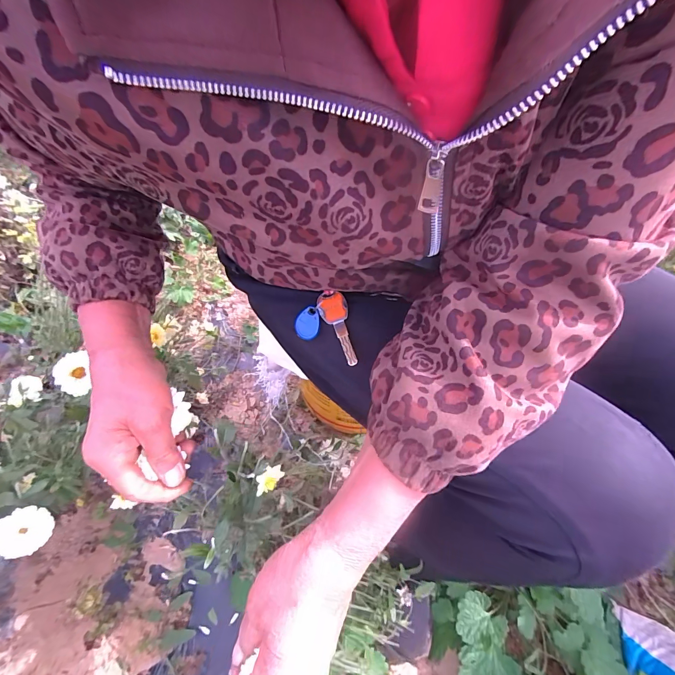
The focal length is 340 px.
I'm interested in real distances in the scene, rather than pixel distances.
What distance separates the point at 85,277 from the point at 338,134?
10.16 inches

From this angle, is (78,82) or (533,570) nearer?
(78,82)

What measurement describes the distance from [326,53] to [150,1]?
65 millimetres

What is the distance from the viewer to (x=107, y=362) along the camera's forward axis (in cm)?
28.5

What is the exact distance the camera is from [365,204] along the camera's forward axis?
0.200 m

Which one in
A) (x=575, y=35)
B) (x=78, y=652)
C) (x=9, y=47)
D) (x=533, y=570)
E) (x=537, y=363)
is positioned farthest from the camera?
(x=78, y=652)

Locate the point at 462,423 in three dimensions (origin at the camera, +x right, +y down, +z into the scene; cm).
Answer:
(7.3, 5.1, 20.0)

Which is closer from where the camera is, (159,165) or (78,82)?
(78,82)

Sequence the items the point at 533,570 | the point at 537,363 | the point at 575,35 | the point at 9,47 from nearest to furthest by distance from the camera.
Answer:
the point at 575,35 → the point at 9,47 → the point at 537,363 → the point at 533,570

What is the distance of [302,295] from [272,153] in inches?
6.74

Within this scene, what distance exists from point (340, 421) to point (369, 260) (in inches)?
20.63

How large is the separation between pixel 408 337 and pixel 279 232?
0.112 meters

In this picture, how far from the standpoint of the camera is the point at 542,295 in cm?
19.9

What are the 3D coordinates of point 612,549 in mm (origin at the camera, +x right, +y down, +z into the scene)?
(181, 139, 224)

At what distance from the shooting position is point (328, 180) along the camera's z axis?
0.184m

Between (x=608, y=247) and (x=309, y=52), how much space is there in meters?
0.167

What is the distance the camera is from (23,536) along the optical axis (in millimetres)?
332

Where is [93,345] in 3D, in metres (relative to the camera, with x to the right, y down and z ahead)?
(-0.208, 0.007, 0.290)

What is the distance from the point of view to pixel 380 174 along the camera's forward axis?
0.613 feet

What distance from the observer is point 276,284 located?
0.327 metres

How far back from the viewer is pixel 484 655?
0.487 meters

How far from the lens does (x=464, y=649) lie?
49.0 centimetres

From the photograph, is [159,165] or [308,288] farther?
[308,288]
